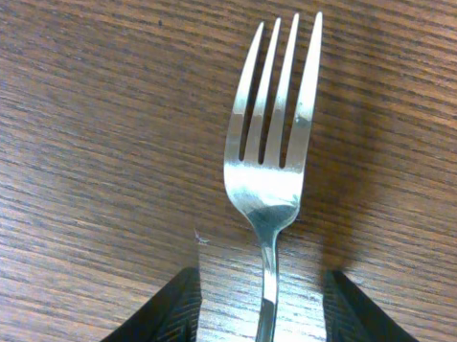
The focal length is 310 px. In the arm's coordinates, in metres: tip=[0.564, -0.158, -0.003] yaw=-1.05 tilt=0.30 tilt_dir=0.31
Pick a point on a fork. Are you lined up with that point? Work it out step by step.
Fork: pixel (264, 183)
Where the gripper would land: (257, 277)
Offset right in the image ~ 0.002 m
Offset up in the image ~ 0.031 m
Image right, in the arm's axes = (cos(yaw), sin(yaw)) = (cos(-1.05), sin(-1.05)) = (0.498, -0.867)
Image up, in the arm's axes = (-sin(yaw), cos(yaw)) = (0.867, 0.498)
Move = offset right * image right + offset up * image up = 0.002 * (0.498, -0.867) + 0.031 * (0.867, 0.498) = (0.028, 0.014) m
New position = tip + move = (0.564, -0.158) + (0.028, 0.014) = (0.592, -0.144) m
Distance to move = sqrt(0.028**2 + 0.014**2) = 0.031 m
Lined up (within 0.02 m)? 0.031 >= 0.02, so no
